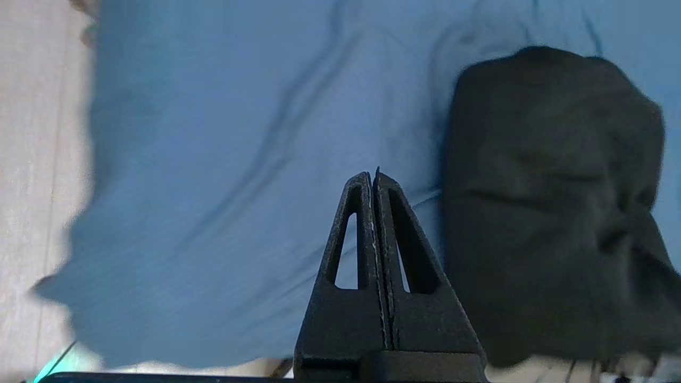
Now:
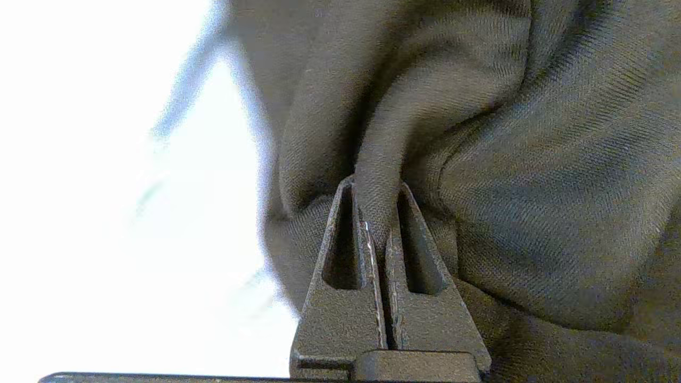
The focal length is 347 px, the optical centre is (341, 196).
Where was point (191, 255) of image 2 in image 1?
[290, 220]
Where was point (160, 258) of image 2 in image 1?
[268, 219]
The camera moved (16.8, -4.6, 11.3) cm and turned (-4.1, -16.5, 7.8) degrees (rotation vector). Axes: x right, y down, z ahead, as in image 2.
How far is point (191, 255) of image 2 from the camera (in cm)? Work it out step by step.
In image 1: (290, 220)
Lens distortion: small
Corrected for the turn = (290, 220) rotated by (4.1, 16.5, -7.8) degrees = (392, 195)
Shift in x = 392 − 191 = 201 px
Pixels from centre = 392 − 341 = 51 px
Depth = (focal length × move right − pixels from centre × move ahead) / shift = (347 × 16.8 − 51 × 11.3) / 201 = (5829.6 − 576.3) / 201 = 5253.3 / 201 = 26.1 cm
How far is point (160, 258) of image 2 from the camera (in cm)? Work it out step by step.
In image 1: (268, 219)
Lens distortion: small
Corrected for the turn = (268, 219) rotated by (4.1, 16.5, -7.8) degrees = (371, 197)
Shift in x = 371 − 160 = 211 px
Pixels from centre = 371 − 341 = 30 px
Depth = (focal length × move right − pixels from centre × move ahead) / shift = (347 × 16.8 − 30 × 11.3) / 211 = (5829.6 − 339) / 211 = 5490.6 / 211 = 26.0 cm
